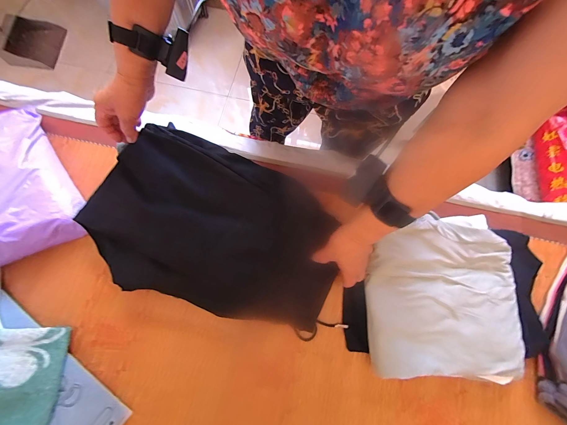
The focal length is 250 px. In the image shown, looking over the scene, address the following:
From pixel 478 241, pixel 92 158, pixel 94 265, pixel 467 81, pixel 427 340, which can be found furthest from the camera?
pixel 92 158

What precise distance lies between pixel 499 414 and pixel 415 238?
0.330m

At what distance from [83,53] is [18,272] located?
1284 millimetres

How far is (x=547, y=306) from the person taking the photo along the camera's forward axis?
46.5 centimetres

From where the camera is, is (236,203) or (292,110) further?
(292,110)

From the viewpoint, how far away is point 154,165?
0.458 metres

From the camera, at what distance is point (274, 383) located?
444mm

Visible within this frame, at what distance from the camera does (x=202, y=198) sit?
18.07 inches

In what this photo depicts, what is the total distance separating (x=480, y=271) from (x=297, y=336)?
0.351 meters

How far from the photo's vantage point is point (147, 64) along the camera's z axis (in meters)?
0.378

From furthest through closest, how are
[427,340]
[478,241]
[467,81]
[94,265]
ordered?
[94,265]
[478,241]
[427,340]
[467,81]

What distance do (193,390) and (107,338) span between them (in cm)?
18.7

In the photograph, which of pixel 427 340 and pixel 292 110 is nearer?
pixel 427 340

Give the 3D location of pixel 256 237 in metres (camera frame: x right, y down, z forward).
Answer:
(-0.052, 0.049, 0.486)

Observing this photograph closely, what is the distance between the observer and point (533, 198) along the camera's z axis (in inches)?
33.05

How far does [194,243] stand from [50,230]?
0.276 metres

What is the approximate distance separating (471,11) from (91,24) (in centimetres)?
182.7

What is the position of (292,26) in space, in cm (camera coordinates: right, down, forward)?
(0.8, -16.0, 21.4)

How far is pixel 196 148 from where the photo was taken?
45.5cm

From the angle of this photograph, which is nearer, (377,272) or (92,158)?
(377,272)

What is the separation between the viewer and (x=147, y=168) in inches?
18.02

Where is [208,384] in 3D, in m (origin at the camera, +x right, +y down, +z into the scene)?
(-0.132, 0.304, 0.438)

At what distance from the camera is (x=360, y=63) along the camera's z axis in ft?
0.728
